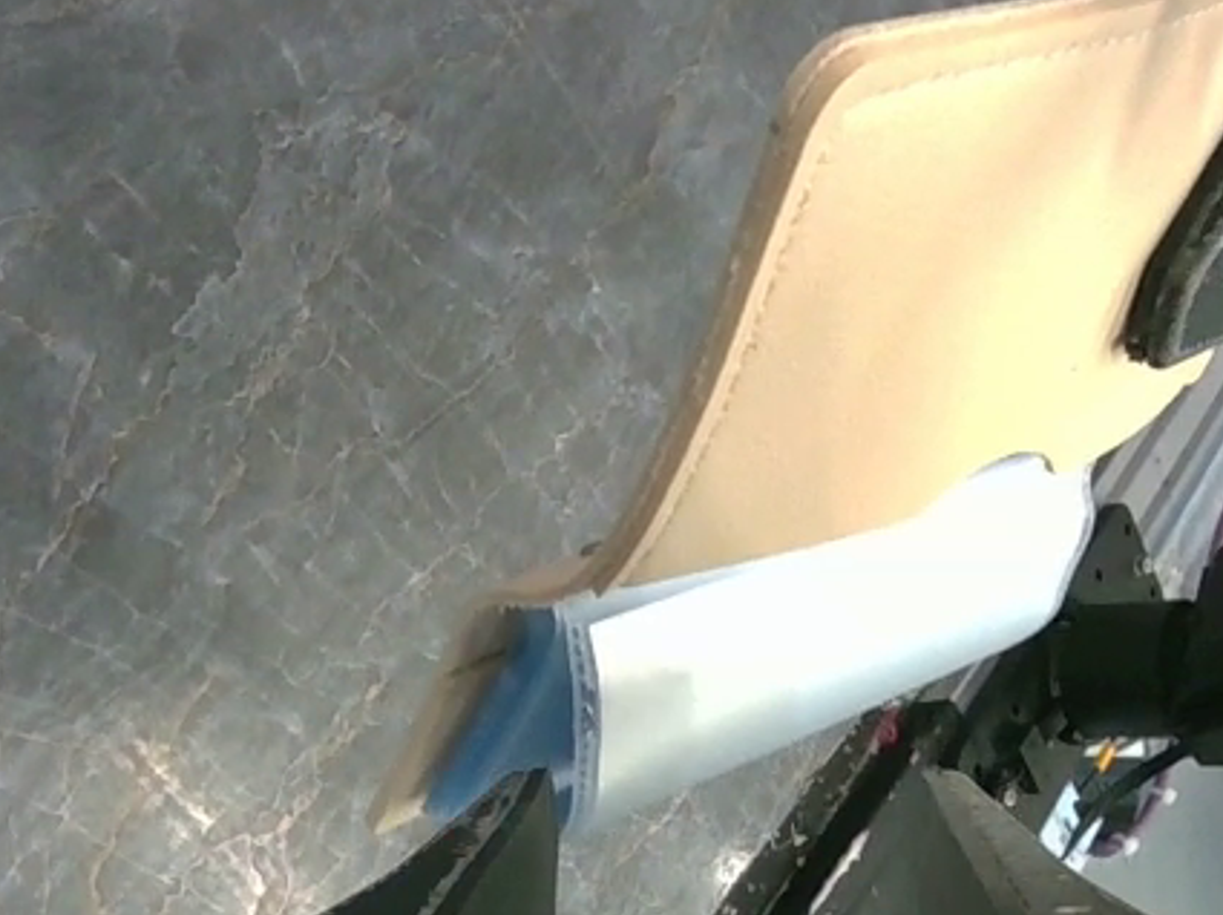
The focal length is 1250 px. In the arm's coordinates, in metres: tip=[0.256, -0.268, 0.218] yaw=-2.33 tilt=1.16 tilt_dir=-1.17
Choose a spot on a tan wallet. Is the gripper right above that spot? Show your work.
Tan wallet: pixel (997, 130)
Where the gripper would land: (148, 791)
Gap right in the image ≈ -0.026 m (as if seen from straight overhead; perspective puts the point's pixel right of the landing spot)
Gap up in the image ≈ 0.050 m
Image right, in the arm's axes = (cos(yaw), sin(yaw)) = (cos(-2.33), sin(-2.33)) = (-0.688, -0.725)
Image up, in the arm's axes = (-sin(yaw), cos(yaw)) = (0.725, -0.688)
Move = gap right × image right + gap up × image up = -0.026 × (-0.688, -0.725) + 0.050 × (0.725, -0.688) = (0.054, -0.016) m
Goal = tip + move = (0.256, -0.268) + (0.054, -0.016) = (0.310, -0.284) m
Distance to move = √(0.054² + (-0.016)²) = 0.056 m
Lined up (within 0.02 m)? 0.056 ≥ 0.02, so no
